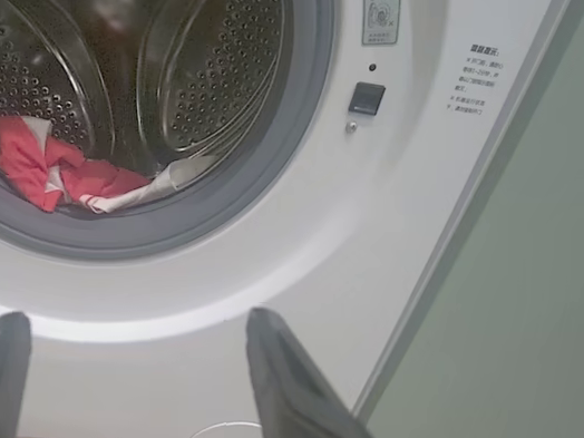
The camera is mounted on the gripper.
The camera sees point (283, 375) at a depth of 0.09 m.
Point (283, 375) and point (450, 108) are 0.41 m apart.
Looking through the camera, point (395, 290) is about 0.54 m away.
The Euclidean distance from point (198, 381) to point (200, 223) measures 0.17 m.
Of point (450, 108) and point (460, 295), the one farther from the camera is point (460, 295).
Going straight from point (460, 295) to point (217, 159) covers 0.27 m.
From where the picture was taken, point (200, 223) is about 0.48 m away.
